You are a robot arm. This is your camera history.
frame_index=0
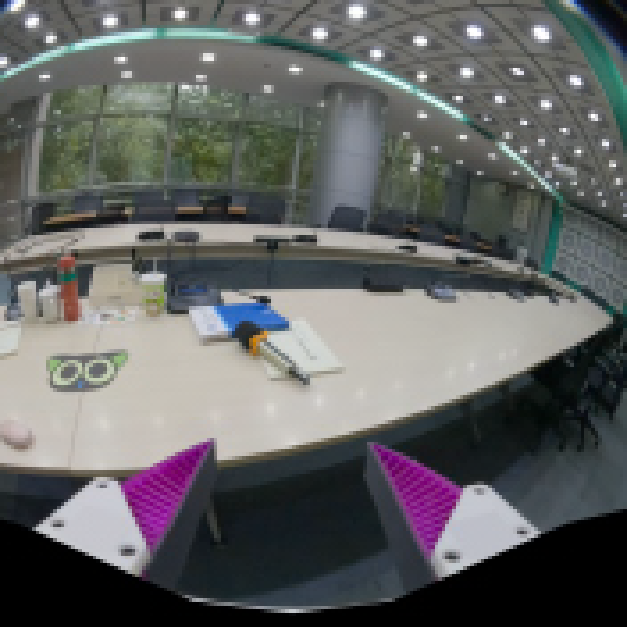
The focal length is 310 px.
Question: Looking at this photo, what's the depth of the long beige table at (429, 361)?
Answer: 3.3ft.

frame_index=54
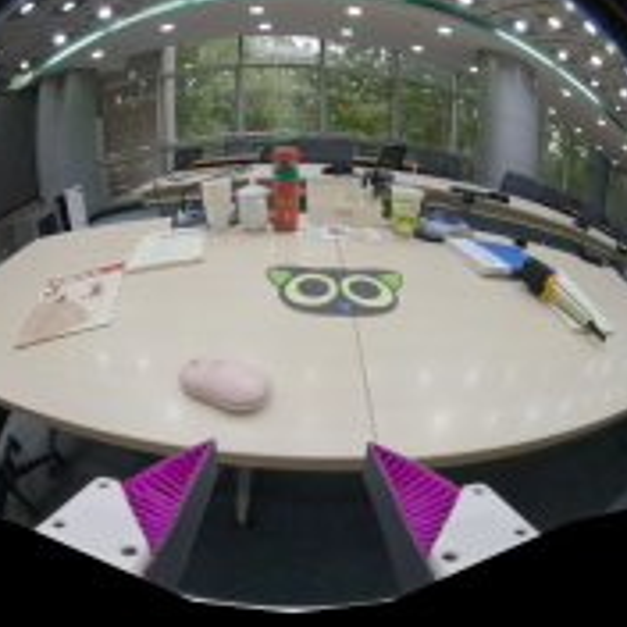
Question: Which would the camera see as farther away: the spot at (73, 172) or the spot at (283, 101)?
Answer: The spot at (283, 101).

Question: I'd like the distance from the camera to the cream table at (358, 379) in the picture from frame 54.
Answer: 1.2ft.

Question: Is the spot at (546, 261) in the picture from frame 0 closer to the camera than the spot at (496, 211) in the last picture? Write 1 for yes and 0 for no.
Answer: 0

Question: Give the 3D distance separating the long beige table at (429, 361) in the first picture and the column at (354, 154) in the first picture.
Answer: 13.0ft.

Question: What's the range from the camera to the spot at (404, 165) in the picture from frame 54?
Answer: 10.9ft.

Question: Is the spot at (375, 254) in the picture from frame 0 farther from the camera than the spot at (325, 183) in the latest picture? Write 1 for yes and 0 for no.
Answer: 1

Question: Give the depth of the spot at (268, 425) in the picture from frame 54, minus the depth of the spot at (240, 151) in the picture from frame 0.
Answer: -15.9ft.

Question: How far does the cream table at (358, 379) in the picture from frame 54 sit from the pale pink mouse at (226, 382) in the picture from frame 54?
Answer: 0.5ft.

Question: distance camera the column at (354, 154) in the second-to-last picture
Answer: 13.4ft.

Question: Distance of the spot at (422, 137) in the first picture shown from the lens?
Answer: 19.5ft.

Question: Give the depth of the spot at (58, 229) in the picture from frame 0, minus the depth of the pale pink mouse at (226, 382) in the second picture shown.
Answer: 8.0ft.

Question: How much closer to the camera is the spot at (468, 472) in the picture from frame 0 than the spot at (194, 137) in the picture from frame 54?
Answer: 10.0ft.

